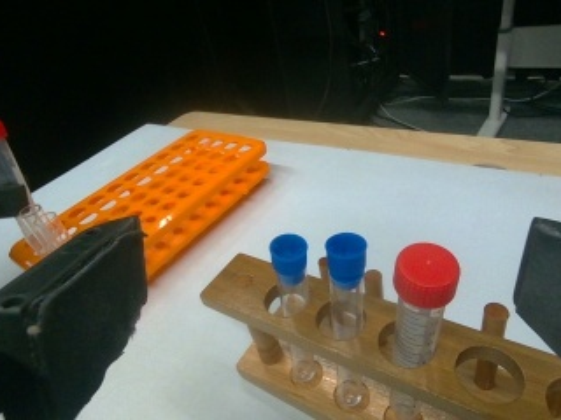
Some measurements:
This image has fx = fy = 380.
- Is it the spot at pixel x=151, y=56 or the spot at pixel x=419, y=77 that's farther from the camera?
- the spot at pixel x=419, y=77
- Of the spot at pixel x=220, y=81 and the spot at pixel x=432, y=268, which lies nearer to the camera?
- the spot at pixel x=432, y=268
- Range to the spot at pixel x=200, y=289?
- 32.5cm
